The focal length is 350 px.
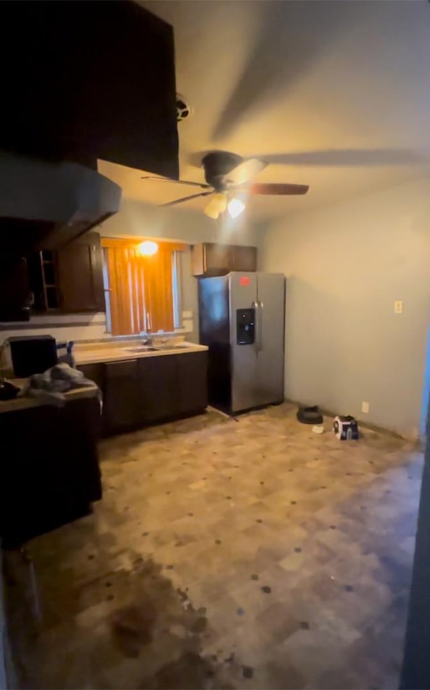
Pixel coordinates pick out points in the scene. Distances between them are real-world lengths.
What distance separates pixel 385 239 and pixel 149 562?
10.8ft

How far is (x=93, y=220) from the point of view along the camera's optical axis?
941 mm

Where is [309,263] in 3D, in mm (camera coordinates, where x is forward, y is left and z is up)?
(4109, -1119, 963)

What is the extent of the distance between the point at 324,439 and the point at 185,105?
298 centimetres

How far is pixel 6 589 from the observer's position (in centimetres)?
168

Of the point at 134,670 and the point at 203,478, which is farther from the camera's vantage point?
the point at 203,478

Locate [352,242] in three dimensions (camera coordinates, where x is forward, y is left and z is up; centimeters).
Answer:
(363, -144, 108)

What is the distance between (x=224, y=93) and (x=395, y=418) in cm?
313

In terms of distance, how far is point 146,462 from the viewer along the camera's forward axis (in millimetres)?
3002

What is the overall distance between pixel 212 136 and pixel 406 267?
2.14m

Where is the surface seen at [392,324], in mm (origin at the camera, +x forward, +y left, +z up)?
(3354, -1719, 201)

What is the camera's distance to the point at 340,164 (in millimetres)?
2697

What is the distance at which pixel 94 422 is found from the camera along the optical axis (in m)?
2.27

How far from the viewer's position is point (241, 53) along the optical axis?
1.47 meters

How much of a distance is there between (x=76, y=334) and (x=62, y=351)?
0.84 ft

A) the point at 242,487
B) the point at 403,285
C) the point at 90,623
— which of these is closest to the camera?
the point at 90,623

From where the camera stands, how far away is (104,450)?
10.7 ft

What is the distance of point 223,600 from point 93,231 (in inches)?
125

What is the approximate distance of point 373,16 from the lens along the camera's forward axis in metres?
1.27

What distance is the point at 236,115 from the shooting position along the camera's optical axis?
1.95m

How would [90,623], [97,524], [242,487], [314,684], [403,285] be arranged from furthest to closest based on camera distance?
[403,285]
[242,487]
[97,524]
[90,623]
[314,684]

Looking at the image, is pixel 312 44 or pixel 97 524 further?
pixel 97 524
